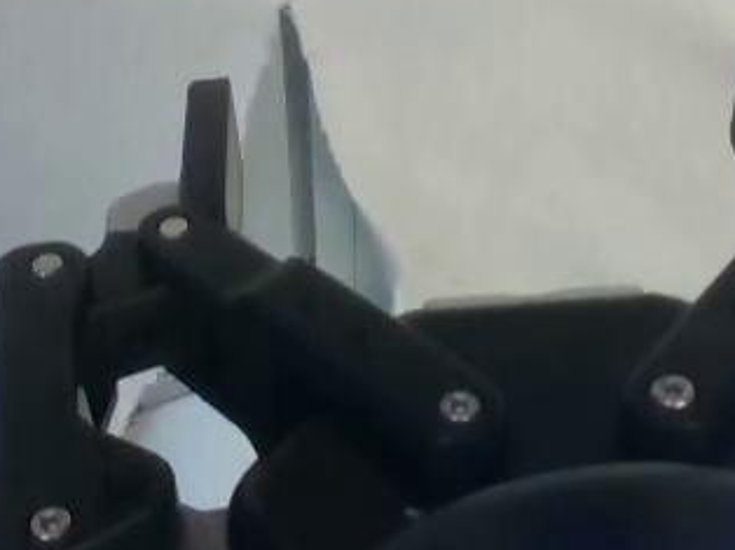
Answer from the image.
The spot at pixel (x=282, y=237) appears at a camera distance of 22 inches.
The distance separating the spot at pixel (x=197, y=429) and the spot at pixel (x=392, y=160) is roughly 6 inches.
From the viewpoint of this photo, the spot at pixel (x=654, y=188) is 23 inches away.
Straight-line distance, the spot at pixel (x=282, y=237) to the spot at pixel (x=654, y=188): 6 inches.
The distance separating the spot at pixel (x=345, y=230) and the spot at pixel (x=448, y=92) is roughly 3 inches.
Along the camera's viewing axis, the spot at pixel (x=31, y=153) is 21 inches out.
